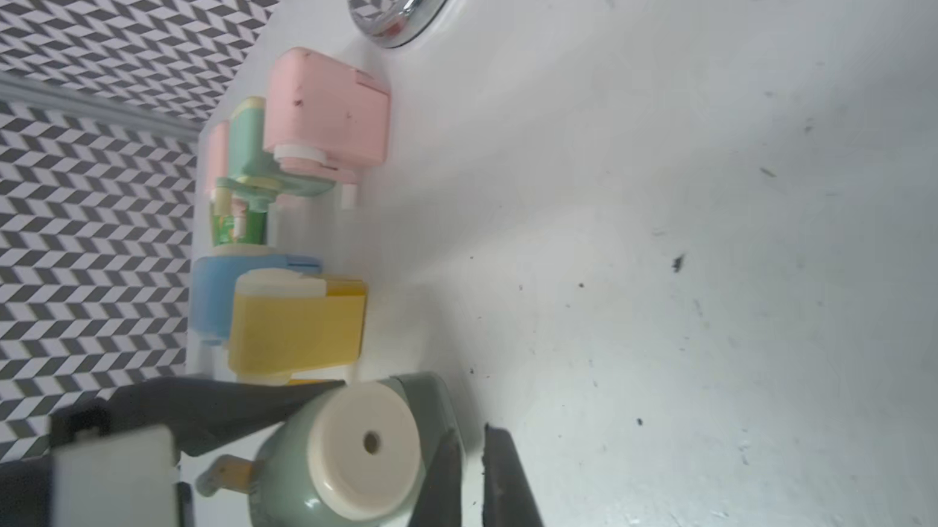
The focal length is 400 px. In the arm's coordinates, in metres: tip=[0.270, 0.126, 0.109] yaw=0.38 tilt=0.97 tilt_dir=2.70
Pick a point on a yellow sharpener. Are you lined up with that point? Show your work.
Yellow sharpener: pixel (294, 323)
Where the gripper would land, going straight down: (627, 379)
Offset right in the image ~ -0.194 m
Offset up in the image ~ 0.011 m
Image right, in the arm's axes = (cos(yaw), sin(yaw)) = (cos(0.38), sin(0.38)) = (0.929, 0.371)
Image up, in the arm's axes = (-sin(yaw), cos(yaw)) = (-0.371, 0.929)
Move = offset right * image right + offset up * image up = -0.194 * (0.929, 0.371) + 0.011 * (-0.371, 0.929) = (-0.184, -0.062) m
Target = tip + move = (0.270, 0.126) + (-0.184, -0.062) = (0.086, 0.064) m
Length of the move = sqrt((-0.184)**2 + (-0.062)**2) = 0.194 m
Lined up (within 0.02 m)? 0.194 >= 0.02, so no
